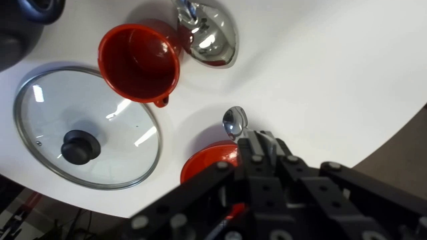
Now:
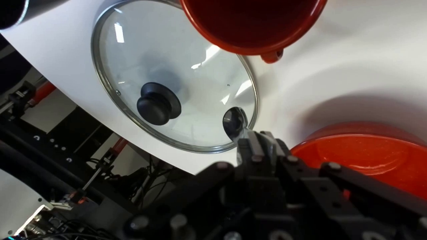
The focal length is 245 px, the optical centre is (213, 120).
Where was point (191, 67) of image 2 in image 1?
[106, 117]
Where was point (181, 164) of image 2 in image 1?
[101, 206]
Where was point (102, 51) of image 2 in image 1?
[23, 110]
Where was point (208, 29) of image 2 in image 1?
[119, 88]
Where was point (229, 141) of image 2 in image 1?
[142, 173]
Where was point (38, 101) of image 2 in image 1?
out of view
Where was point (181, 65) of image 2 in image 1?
[99, 116]
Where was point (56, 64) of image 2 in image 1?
out of view
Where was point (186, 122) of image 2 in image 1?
[105, 164]
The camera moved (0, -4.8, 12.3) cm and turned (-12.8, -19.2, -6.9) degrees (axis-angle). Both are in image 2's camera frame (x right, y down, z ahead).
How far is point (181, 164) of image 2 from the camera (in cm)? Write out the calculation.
Same point in image 1: (101, 206)
Lens distortion: small
With the camera's turn undone = (101, 206) rotated by (12.8, 19.2, 6.9) degrees = (188, 136)
Parallax in y = 136 − 164 = -28 px
Pixels from centre = 136 − 120 = 16 px
Depth = (focal length × move down − pixels from centre × move ahead) ÷ parallax = (245 × (-4.8) − 16 × 12.3) ÷ (-28) = (-1176 − 196.8) ÷ (-28) = -1372.8 ÷ (-28) = 49.0 cm
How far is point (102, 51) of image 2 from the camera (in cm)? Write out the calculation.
Same point in image 1: (23, 110)
Lens distortion: small
With the camera's turn undone = (23, 110) rotated by (12.8, 19.2, 6.9) degrees = (131, 44)
Parallax in x = 131 − 102 = 29 px
Pixels from centre = 131 − 213 = -82 px
Depth = (focal length × move right − pixels from centre × move ahead) ÷ parallax = (245 × 0 − (-82) × 12.3) ÷ 29 = (0 − (-1008.6)) ÷ 29 = 1008.6 ÷ 29 = 34.8 cm
